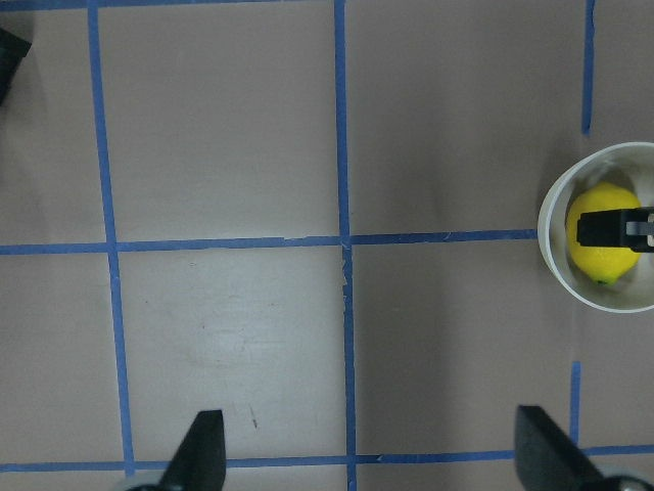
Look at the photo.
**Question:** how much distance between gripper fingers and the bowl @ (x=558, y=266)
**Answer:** 36.4 cm

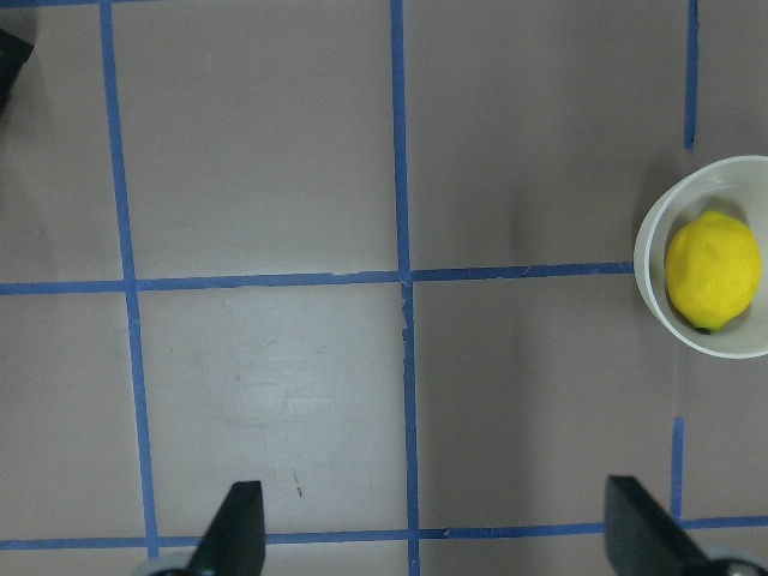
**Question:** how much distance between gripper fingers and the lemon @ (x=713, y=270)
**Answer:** 36.1 cm

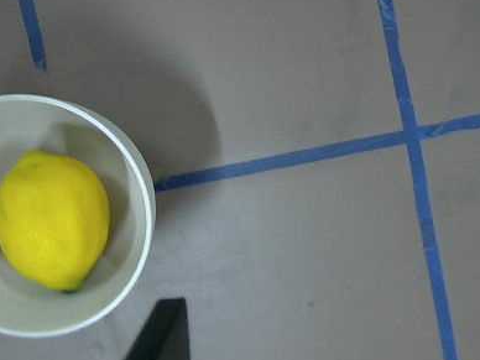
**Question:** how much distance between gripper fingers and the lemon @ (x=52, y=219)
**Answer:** 26.5 cm

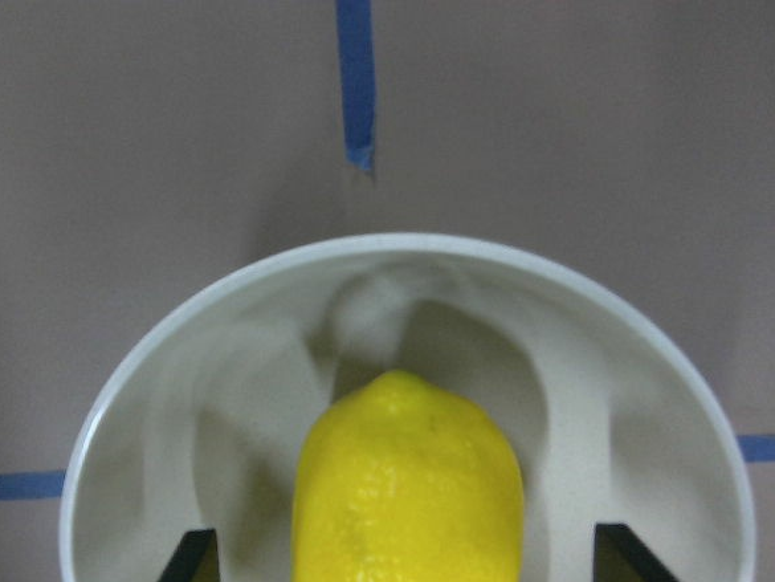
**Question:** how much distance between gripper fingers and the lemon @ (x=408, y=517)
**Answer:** 1.8 cm

